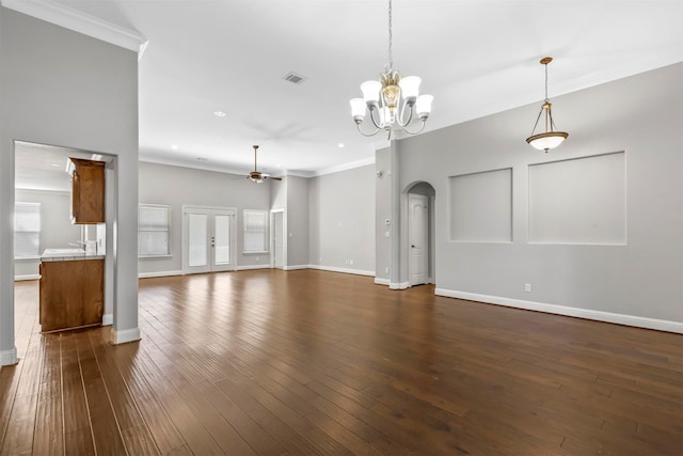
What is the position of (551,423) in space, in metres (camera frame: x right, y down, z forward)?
(1.33, 1.24, 1.96)

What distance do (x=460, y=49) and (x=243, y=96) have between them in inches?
124

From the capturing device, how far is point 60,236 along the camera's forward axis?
923 centimetres

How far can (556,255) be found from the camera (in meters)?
4.62

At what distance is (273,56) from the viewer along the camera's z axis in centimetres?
372

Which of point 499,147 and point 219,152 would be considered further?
point 219,152

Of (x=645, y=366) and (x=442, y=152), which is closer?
(x=645, y=366)

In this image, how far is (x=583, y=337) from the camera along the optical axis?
140 inches

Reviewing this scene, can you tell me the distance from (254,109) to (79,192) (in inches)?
110

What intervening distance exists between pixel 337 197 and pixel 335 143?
2705 millimetres

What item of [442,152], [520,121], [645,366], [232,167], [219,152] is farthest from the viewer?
[232,167]

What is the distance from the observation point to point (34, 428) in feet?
6.21

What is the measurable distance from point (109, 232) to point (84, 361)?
146cm

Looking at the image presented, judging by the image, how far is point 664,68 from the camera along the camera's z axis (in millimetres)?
3803

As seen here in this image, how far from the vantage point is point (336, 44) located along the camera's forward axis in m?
3.49

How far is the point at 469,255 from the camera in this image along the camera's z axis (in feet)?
18.5

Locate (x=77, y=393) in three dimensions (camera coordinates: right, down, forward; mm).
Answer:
(-1980, 1240, 2316)

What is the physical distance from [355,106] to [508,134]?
10.6 feet

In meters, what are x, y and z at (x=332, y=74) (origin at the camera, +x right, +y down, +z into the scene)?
(-0.12, -2.06, 4.14)

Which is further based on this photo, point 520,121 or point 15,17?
point 520,121

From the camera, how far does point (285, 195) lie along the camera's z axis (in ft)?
34.2

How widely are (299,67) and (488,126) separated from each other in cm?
337

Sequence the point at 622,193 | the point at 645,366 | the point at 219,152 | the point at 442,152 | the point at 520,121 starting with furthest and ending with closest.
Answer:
the point at 219,152 > the point at 442,152 > the point at 520,121 > the point at 622,193 > the point at 645,366
